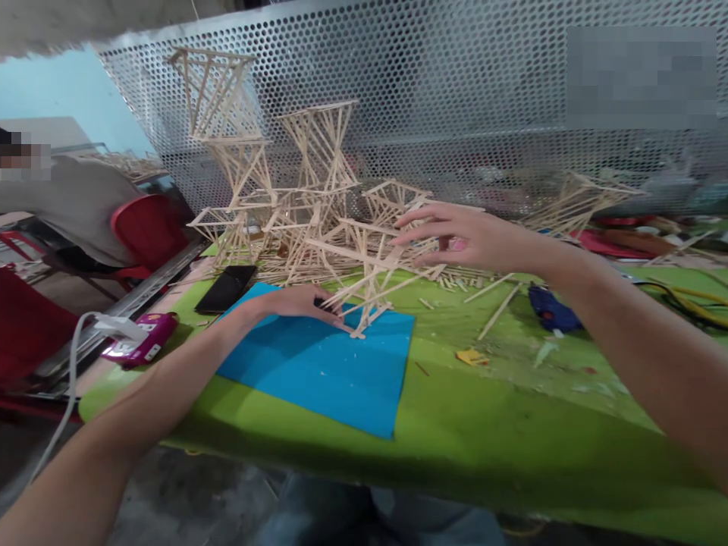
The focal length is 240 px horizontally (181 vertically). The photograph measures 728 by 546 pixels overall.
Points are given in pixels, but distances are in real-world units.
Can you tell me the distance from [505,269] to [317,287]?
0.233m

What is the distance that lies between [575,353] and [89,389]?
0.646 meters

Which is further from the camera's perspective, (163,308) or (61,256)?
(61,256)

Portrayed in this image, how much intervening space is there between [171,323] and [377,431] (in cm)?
35.5

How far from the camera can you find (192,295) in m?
0.414

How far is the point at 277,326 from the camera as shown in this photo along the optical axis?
364mm

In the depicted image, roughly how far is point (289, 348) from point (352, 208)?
515mm

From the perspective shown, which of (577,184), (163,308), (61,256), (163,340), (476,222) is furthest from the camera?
(61,256)

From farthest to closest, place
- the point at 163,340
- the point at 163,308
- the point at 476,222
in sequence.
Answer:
the point at 163,308, the point at 163,340, the point at 476,222

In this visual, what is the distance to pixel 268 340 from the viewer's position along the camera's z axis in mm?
338

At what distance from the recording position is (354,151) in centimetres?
57.9

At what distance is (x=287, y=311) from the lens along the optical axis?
13.34 inches

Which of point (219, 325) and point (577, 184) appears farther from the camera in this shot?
point (577, 184)

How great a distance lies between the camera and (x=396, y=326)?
38.5cm

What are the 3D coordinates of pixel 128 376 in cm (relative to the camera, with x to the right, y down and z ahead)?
(-32.6, 19.2, 27.1)

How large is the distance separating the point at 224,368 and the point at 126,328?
15.3cm

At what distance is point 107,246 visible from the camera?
884 mm

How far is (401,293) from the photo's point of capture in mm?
457

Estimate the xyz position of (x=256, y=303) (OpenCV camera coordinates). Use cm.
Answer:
(-15.4, 6.0, 32.1)

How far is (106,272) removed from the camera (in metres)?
1.057

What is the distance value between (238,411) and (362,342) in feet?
0.626

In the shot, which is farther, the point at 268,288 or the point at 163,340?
the point at 268,288

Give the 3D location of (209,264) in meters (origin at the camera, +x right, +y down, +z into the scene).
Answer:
(-0.369, -0.028, 0.508)
